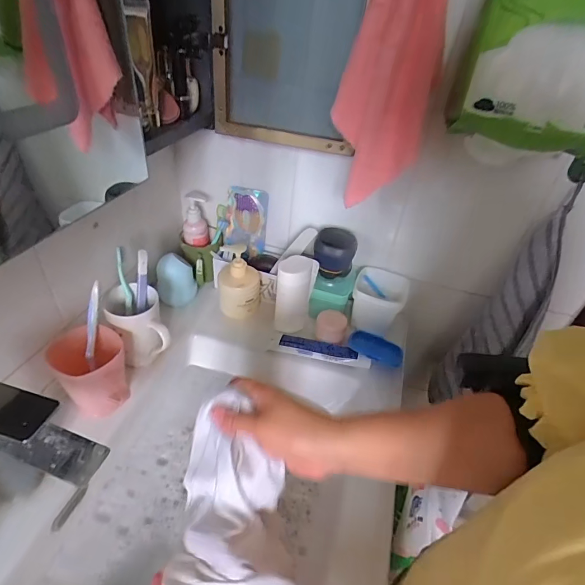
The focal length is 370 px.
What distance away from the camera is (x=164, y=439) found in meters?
0.589

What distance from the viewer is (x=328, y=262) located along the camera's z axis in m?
0.661

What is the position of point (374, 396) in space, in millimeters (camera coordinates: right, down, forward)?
(139, 175, 626)

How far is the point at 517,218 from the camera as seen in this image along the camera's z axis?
1.988ft

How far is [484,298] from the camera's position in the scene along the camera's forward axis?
715mm

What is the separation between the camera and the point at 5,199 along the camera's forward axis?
2.769 ft

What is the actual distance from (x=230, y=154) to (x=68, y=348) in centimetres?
40.3

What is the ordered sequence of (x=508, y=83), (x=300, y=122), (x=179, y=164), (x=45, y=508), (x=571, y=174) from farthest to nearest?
(x=300, y=122), (x=179, y=164), (x=571, y=174), (x=45, y=508), (x=508, y=83)

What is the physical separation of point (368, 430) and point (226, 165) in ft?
1.753

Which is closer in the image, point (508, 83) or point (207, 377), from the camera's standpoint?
point (508, 83)

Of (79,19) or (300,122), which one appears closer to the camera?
(79,19)

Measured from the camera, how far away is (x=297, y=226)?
29.76 inches

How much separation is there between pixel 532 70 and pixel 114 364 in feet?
2.005

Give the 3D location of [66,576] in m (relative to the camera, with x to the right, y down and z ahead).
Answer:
(-0.264, 0.332, 0.434)

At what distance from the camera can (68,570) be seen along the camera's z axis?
438 millimetres

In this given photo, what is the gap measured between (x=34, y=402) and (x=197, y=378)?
31.9cm

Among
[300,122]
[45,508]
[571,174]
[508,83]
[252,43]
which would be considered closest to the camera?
[508,83]

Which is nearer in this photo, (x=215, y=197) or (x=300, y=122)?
(x=215, y=197)

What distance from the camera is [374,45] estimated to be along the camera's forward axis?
0.492m

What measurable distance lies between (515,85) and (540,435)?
0.375m

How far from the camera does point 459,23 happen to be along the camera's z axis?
455mm

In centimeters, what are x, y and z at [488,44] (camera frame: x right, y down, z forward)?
(23.6, -29.8, 44.7)

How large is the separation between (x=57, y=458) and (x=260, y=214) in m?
0.511
